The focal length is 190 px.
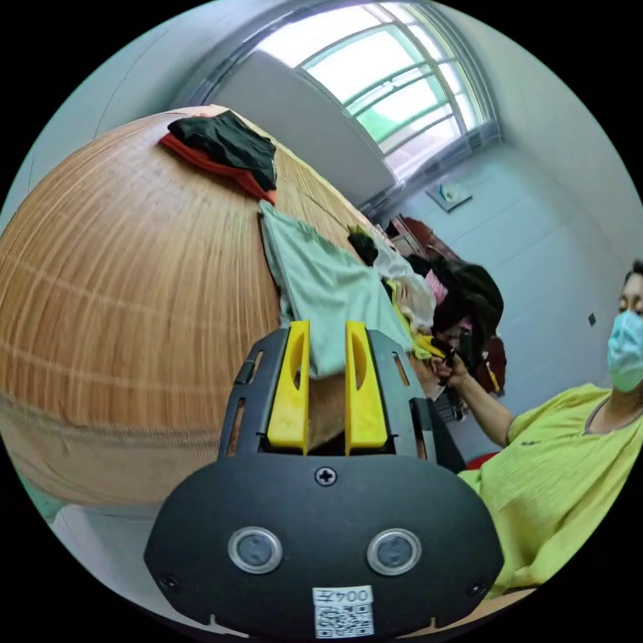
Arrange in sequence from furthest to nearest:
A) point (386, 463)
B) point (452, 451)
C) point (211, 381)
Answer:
point (452, 451) → point (211, 381) → point (386, 463)

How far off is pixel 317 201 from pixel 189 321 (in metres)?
0.73

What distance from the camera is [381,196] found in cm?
208.8

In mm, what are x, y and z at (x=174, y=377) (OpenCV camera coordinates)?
(-115, 43, 121)

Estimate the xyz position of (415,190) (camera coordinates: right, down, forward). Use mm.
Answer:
(1210, -1712, 2005)

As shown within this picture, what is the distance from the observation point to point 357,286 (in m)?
0.50

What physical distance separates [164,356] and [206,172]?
1.192 ft

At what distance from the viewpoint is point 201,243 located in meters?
0.20

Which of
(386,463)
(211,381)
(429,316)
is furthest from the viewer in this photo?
(429,316)

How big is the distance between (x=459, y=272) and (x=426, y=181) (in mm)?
1966

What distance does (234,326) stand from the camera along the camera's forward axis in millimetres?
188

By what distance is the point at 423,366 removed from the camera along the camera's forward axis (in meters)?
0.67

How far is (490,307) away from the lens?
740mm

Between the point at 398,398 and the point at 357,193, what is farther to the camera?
the point at 357,193

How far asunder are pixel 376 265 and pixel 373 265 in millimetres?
16

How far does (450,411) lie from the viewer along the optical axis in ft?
3.80

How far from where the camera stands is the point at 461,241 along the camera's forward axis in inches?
64.57

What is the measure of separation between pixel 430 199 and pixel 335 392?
2.65 m

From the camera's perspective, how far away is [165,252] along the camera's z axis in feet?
0.52

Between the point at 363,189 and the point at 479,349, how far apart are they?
213.5cm

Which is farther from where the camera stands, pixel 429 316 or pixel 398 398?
pixel 429 316

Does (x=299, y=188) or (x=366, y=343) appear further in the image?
(x=299, y=188)

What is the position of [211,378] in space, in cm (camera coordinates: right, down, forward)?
(-9.4, 4.8, 14.5)
